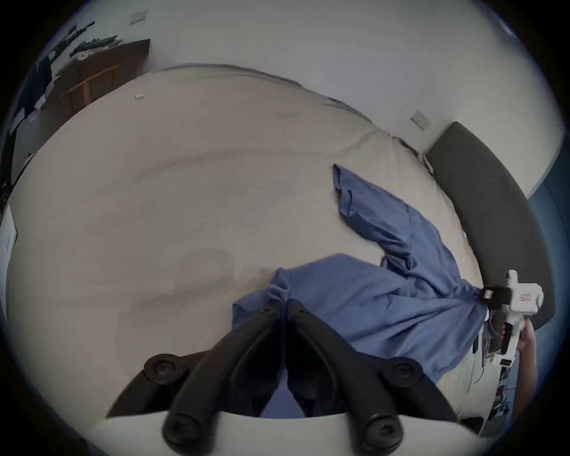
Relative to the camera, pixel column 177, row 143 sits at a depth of 0.21 m.
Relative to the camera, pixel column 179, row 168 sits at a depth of 0.18 m.
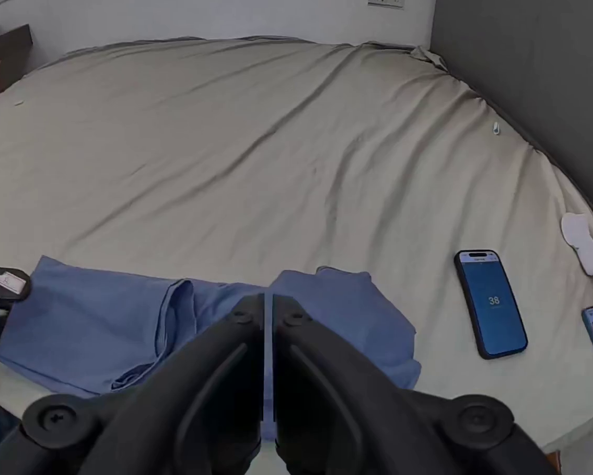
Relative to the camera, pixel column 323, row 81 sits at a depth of 0.75 m.
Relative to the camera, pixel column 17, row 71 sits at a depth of 1.04 m.
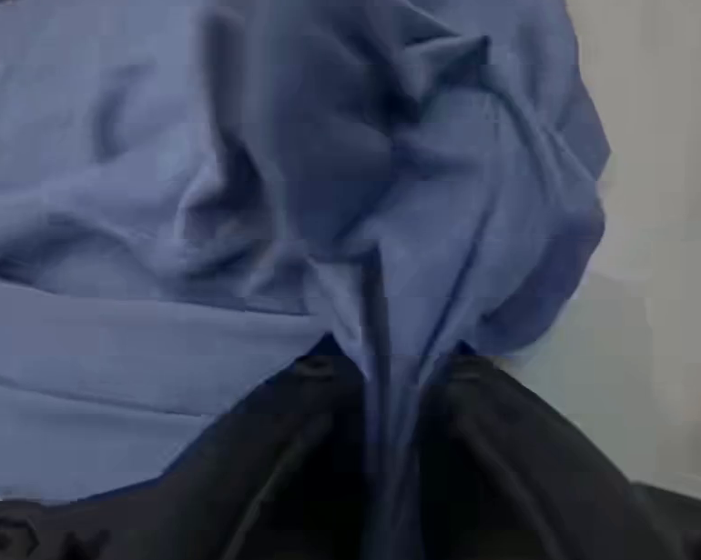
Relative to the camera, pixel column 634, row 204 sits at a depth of 0.14 m.
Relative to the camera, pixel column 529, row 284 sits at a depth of 0.13 m.
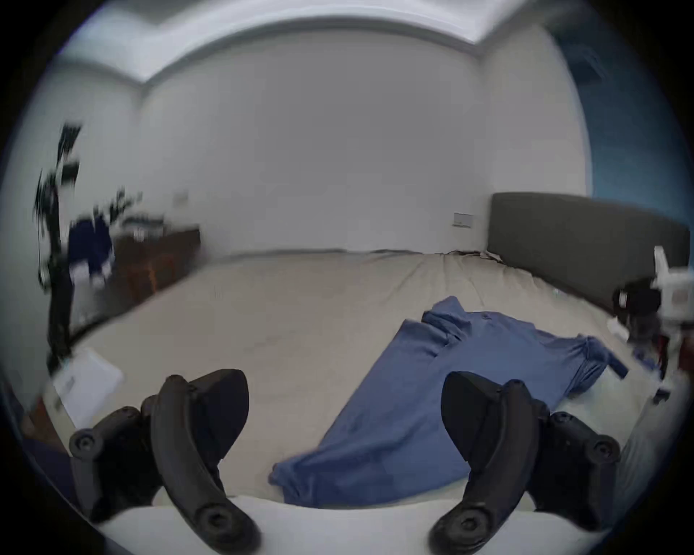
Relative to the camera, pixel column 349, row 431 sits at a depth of 0.24 m.
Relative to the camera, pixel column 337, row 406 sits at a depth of 0.29 m.
